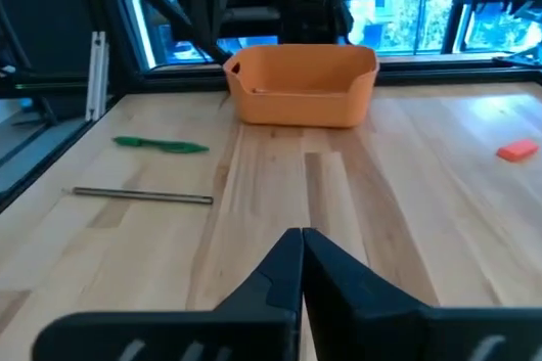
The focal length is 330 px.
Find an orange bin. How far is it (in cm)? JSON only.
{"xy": [302, 85], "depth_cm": 55.0}
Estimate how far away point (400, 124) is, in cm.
46.3
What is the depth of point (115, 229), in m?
0.312
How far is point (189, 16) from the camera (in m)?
0.559
